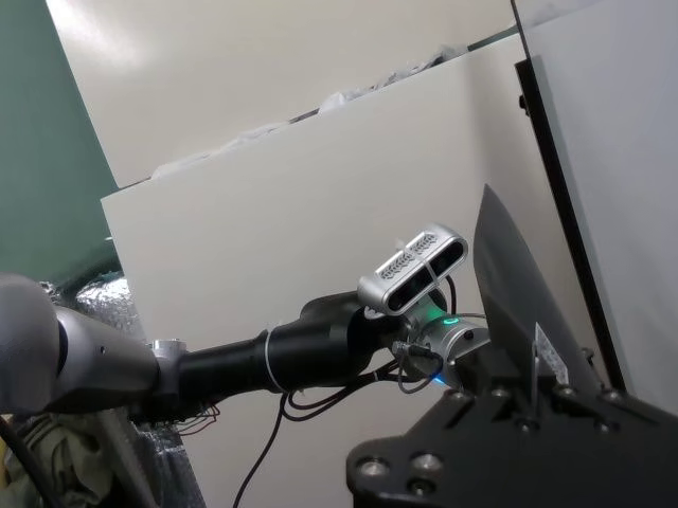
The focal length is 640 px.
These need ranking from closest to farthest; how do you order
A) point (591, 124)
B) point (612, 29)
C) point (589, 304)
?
point (612, 29)
point (591, 124)
point (589, 304)

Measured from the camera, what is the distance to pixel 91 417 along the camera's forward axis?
4.192ft

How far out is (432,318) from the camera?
0.573m

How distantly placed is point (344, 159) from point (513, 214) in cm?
27.0

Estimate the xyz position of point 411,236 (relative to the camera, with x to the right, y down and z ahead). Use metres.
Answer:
(0.098, -0.041, 0.992)

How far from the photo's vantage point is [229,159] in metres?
1.035

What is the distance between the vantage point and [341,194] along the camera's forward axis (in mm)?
1005

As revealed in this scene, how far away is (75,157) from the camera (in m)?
1.493

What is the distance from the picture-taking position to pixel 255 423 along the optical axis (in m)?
1.059

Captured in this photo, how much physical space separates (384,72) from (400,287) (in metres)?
0.657

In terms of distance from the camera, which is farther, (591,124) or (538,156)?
(538,156)

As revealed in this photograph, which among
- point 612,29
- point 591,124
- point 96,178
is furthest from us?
point 96,178

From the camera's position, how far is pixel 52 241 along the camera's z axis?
4.978ft

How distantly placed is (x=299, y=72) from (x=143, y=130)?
316mm

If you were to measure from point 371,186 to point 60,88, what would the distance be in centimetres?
88.0

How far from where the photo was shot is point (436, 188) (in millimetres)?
975

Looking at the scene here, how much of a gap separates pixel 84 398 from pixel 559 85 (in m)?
0.531

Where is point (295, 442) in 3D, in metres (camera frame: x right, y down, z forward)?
(-0.087, 0.294, 1.049)

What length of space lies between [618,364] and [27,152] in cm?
134.3

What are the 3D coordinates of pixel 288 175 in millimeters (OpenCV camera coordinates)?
(-95, -140, 1018)

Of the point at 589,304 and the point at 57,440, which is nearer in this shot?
the point at 589,304

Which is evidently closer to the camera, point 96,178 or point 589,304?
point 589,304

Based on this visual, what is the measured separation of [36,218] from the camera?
1.526 metres
